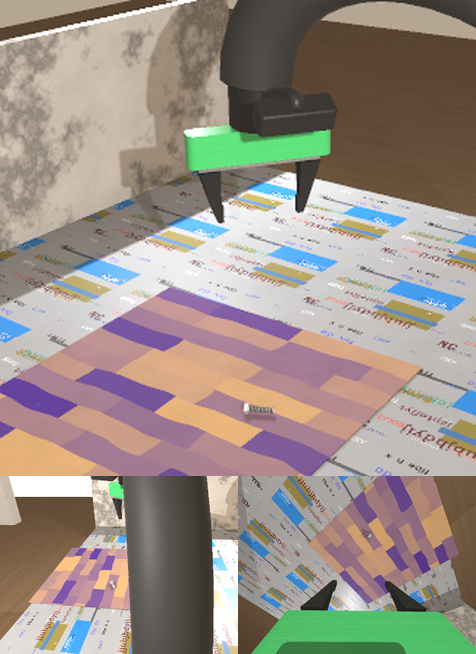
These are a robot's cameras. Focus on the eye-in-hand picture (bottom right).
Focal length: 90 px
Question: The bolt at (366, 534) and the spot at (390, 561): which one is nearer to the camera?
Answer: The bolt at (366, 534), by the look of it.

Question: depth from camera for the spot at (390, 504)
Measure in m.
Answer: Roughly 0.256 m from the viewpoint.

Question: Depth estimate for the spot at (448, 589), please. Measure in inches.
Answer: Somewhere near 15.0 in.

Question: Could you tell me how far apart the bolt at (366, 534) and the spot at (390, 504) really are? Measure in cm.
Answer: 10.6 cm or so.

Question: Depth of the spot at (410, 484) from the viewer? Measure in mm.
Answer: Roughly 238 mm.

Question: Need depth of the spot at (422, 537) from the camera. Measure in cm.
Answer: The camera is 29.3 cm from the spot at (422, 537).

